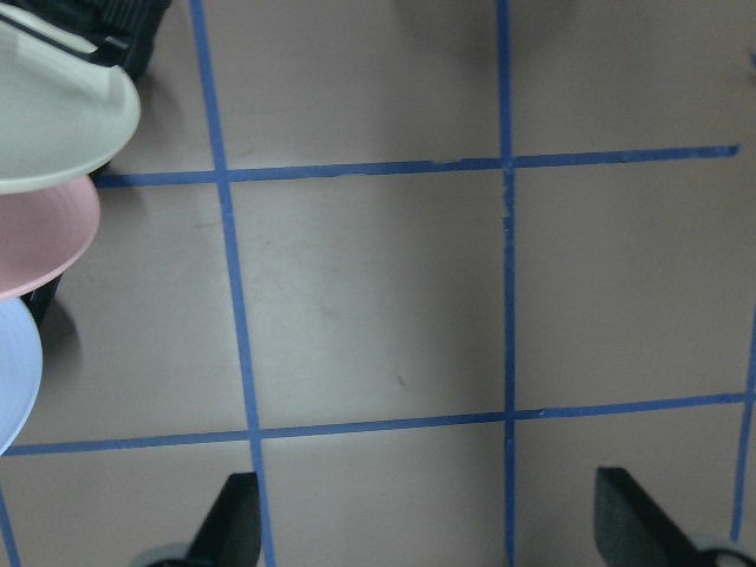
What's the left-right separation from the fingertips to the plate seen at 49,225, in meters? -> Left: 0.245 metres
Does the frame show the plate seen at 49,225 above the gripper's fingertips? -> Yes
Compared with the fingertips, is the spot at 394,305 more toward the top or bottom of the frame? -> Top
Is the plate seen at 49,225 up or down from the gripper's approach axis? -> Up
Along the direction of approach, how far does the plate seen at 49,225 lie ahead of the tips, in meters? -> 0.228 metres
